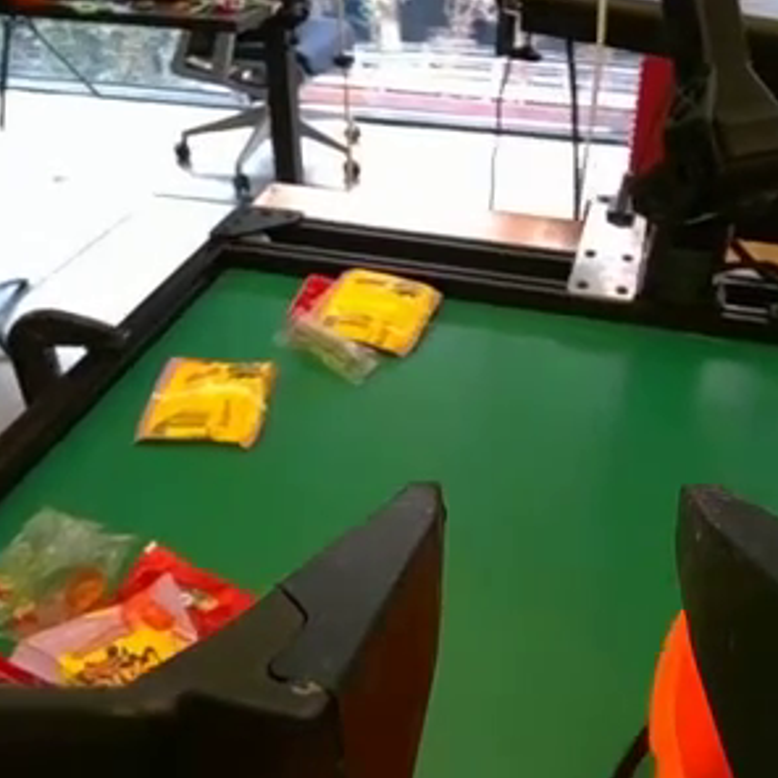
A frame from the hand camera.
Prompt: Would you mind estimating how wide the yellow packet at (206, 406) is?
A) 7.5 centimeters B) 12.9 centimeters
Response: A

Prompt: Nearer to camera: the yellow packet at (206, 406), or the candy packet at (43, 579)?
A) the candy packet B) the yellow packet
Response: A

